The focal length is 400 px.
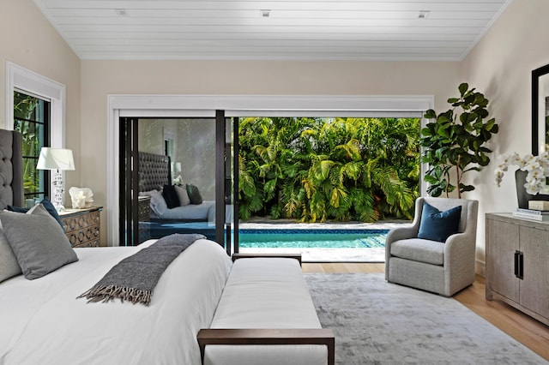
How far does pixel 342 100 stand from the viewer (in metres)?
4.87

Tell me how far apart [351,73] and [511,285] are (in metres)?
2.89

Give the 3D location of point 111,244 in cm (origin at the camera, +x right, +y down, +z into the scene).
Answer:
(-198, 76, 491)

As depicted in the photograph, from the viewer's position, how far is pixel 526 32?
376 cm

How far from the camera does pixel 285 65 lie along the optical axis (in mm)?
4879

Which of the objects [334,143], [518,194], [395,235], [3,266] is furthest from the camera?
[334,143]

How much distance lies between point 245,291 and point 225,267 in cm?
45

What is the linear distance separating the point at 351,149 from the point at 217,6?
486 centimetres

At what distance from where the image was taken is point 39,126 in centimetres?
430

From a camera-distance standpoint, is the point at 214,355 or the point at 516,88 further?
the point at 516,88

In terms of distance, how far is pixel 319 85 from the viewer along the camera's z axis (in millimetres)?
4887

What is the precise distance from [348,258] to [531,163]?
293 centimetres

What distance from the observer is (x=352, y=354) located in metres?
2.45

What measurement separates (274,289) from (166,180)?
3.16 m

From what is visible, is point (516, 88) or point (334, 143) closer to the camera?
point (516, 88)

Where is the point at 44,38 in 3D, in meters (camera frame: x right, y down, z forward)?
(-2.36, -1.47, 4.12)

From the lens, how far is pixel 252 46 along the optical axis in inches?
183

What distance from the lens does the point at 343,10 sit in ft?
13.2

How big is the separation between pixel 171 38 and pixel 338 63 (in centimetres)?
197

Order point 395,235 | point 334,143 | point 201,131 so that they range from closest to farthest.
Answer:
point 395,235 → point 201,131 → point 334,143

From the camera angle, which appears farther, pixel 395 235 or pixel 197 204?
pixel 197 204

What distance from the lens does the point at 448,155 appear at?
4.31m

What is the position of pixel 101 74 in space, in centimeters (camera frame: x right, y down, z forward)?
(-209, -131, 488)
